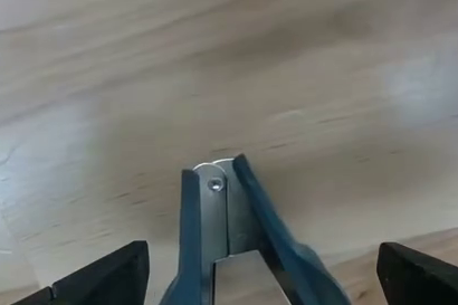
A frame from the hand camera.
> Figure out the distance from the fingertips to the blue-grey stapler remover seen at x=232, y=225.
My estimate: 0.7 in.
